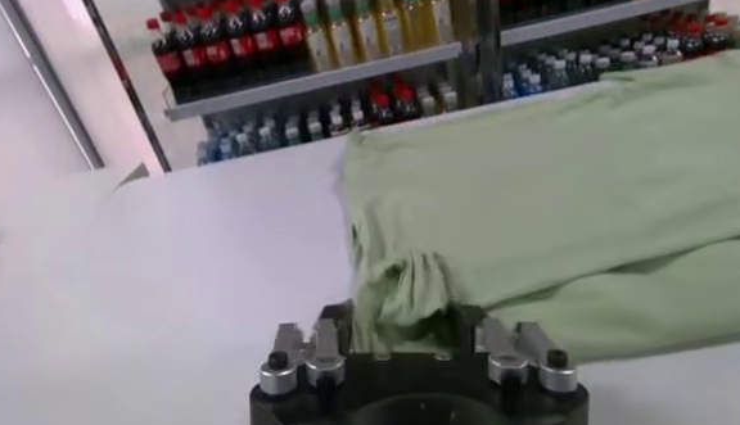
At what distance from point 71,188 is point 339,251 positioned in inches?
17.20

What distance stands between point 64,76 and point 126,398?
6.453ft

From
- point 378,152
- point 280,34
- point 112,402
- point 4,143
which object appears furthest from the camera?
point 4,143

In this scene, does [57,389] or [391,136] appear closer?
[57,389]

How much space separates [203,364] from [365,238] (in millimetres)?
133

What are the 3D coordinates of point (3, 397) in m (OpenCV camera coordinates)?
(-0.225, 0.113, 0.264)

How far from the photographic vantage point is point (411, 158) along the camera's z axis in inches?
16.66

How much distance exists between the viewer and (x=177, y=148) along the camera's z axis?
161.2 centimetres

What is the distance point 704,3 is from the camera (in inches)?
55.30

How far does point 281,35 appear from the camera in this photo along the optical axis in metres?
1.157

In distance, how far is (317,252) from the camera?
325 mm

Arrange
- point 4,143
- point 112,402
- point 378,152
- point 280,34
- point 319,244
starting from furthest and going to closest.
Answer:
1. point 4,143
2. point 280,34
3. point 378,152
4. point 319,244
5. point 112,402

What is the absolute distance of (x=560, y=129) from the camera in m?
0.411

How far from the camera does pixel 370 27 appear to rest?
1169 mm

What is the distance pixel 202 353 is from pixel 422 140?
295 mm

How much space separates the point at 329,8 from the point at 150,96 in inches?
31.71

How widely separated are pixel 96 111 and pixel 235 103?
3.266 ft

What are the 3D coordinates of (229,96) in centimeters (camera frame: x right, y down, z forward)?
(-38.9, -32.0, 117.5)

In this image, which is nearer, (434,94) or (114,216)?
(114,216)

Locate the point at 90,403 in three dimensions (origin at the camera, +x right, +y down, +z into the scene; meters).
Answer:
(-0.160, 0.110, 0.245)

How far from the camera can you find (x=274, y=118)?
4.518 feet

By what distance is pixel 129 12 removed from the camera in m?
1.407

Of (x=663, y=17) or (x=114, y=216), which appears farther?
(x=663, y=17)
